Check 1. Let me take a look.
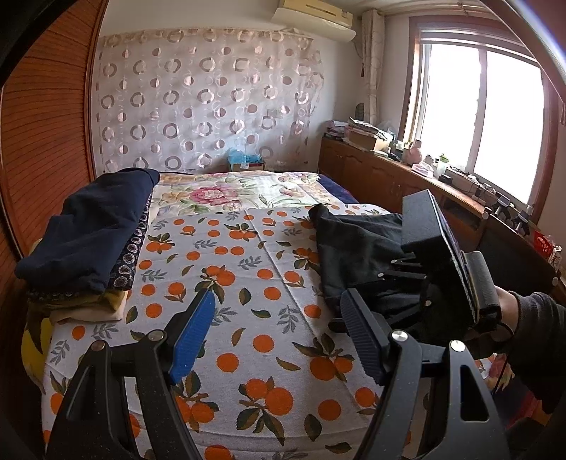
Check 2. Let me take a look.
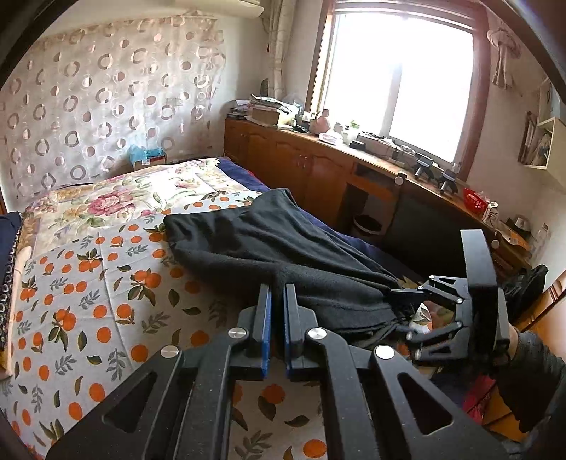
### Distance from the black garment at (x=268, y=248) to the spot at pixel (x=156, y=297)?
It comes to 152 mm.

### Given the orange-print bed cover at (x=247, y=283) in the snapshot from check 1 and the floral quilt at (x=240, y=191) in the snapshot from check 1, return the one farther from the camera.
The floral quilt is more distant.

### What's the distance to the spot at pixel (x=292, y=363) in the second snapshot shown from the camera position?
The spot at pixel (x=292, y=363) in the second snapshot shown sits about 65 mm away.

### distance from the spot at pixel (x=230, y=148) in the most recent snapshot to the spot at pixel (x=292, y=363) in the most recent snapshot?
I'd say 2214 mm.

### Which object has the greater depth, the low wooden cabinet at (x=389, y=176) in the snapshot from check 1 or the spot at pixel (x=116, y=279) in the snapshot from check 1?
That's the low wooden cabinet at (x=389, y=176) in the snapshot from check 1.

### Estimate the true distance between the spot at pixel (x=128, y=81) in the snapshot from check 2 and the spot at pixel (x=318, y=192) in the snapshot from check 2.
About 1792 mm.

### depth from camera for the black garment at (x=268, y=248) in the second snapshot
Estimated at 274 mm.

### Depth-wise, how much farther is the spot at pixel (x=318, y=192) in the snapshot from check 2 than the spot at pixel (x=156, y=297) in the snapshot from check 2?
Something like 1266 mm.

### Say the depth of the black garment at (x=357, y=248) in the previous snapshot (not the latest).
Depth: 305 mm.

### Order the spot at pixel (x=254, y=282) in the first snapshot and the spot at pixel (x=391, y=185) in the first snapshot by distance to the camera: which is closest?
I'd say the spot at pixel (x=254, y=282) in the first snapshot.

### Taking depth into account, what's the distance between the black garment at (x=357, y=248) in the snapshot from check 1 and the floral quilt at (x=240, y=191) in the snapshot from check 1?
Roughly 953 mm in a straight line.

